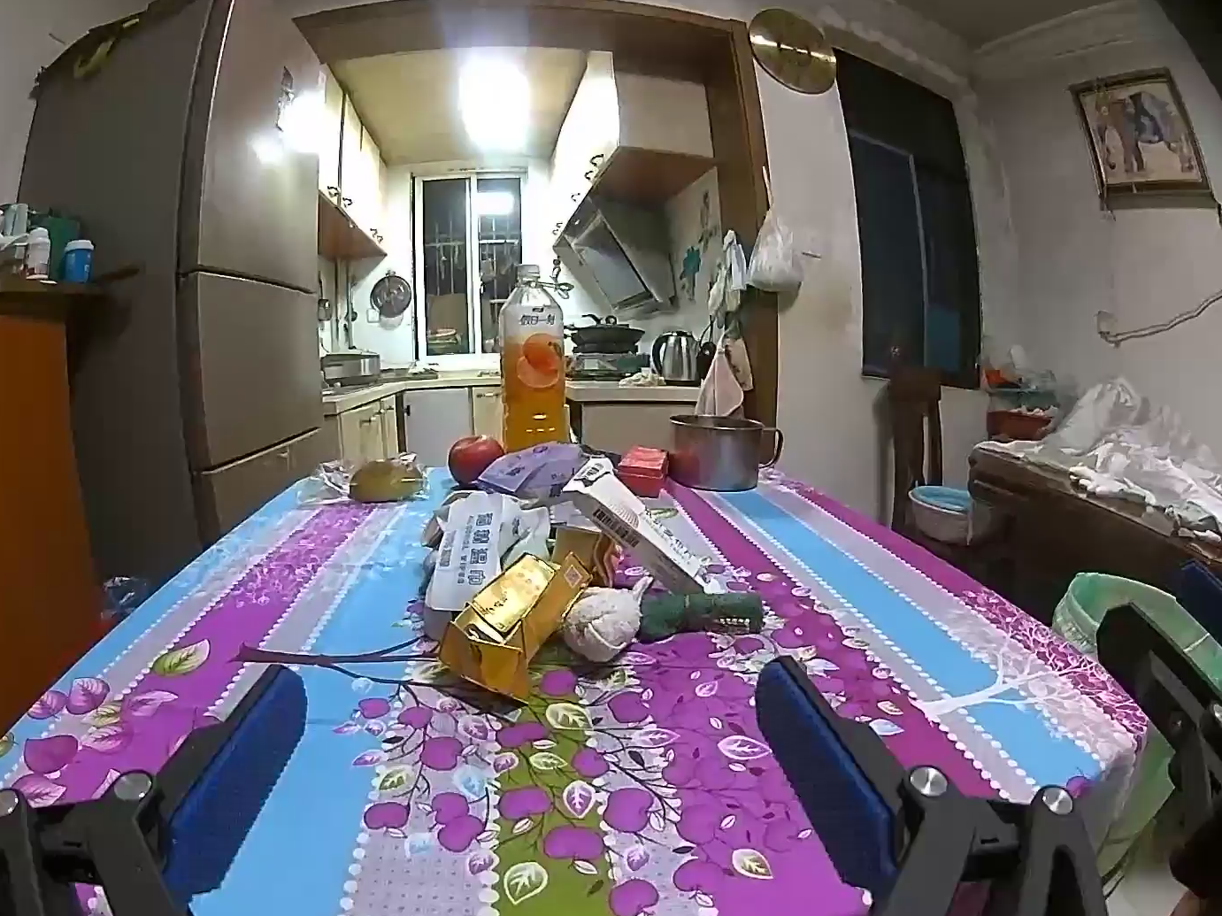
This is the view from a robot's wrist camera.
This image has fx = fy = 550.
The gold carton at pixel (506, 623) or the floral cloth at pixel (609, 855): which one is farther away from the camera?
The gold carton is further away.
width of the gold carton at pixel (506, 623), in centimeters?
Roughly 4.2 cm.
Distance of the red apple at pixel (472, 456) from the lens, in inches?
27.3 in.
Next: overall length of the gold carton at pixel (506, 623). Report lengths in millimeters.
Estimated 70 mm.
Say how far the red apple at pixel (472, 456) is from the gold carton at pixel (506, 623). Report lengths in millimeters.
About 466 mm.
